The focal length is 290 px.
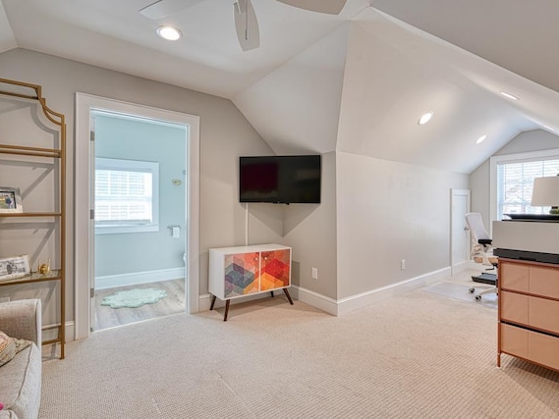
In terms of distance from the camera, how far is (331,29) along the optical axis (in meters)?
2.19

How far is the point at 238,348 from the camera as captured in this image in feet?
8.27

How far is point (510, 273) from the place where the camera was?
2264 mm

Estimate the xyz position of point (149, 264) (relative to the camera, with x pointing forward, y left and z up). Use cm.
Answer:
(469, 213, -90)

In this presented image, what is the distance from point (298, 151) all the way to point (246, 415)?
2847 millimetres

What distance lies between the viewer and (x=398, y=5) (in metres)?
1.68

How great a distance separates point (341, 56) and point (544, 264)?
214 cm

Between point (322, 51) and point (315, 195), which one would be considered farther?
point (315, 195)

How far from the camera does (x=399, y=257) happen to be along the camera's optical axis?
4.11m

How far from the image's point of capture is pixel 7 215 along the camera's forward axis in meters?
2.10

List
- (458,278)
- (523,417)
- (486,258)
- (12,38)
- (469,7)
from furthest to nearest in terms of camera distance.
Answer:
1. (458,278)
2. (486,258)
3. (12,38)
4. (523,417)
5. (469,7)

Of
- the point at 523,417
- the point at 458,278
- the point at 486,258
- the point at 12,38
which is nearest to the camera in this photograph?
the point at 523,417

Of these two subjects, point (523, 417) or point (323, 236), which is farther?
point (323, 236)

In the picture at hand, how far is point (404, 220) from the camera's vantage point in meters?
4.20

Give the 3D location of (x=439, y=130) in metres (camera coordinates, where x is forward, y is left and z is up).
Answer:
(3.95, -2.15, 1.06)

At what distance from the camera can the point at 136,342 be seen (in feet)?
8.58

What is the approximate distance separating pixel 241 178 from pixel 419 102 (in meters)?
2.20

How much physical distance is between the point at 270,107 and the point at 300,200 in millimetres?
1143

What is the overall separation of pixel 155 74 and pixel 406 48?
232 centimetres

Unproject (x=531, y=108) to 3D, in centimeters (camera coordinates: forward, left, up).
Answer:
(304, -258, 104)

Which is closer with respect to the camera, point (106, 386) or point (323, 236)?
point (106, 386)

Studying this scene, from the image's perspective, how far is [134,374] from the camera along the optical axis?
6.95 ft

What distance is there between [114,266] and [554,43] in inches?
203
